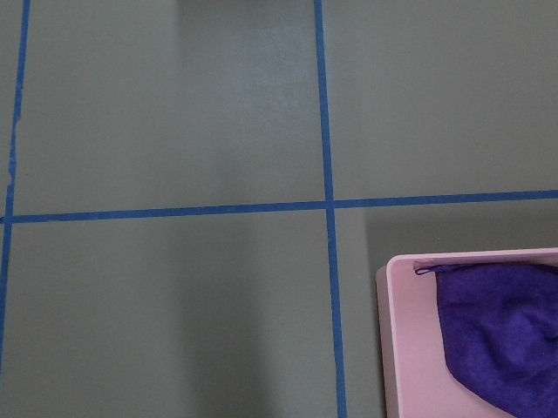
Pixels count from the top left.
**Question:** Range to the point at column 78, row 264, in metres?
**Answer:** Maybe 0.494 metres.

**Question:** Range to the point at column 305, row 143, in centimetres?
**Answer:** It's roughly 50.7 centimetres from the lens.

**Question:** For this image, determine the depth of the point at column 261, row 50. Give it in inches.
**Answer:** Roughly 20.9 inches from the viewpoint.

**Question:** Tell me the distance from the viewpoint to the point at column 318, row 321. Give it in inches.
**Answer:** Approximately 18.5 inches.

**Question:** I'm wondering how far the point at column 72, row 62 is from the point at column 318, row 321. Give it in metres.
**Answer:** Somewhere around 0.466 metres.

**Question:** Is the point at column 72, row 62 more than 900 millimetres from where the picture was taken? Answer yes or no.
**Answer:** No.

